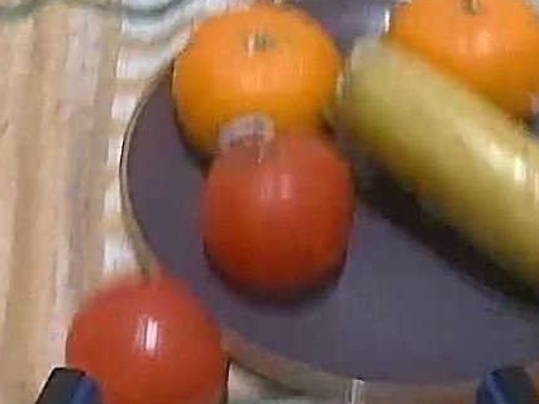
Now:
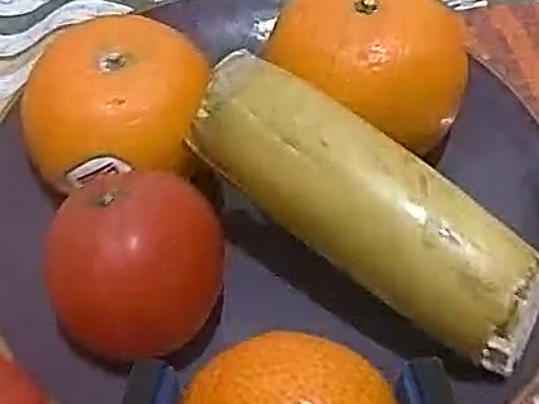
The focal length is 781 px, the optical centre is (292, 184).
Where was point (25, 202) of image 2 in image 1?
[175, 162]
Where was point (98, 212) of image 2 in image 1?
[251, 169]
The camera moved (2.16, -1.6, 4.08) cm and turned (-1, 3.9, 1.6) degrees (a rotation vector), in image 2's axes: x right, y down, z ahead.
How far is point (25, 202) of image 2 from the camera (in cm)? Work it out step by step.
In image 1: (175, 162)
Lens distortion: too large to triangulate
Estimated depth: about 23.3 cm
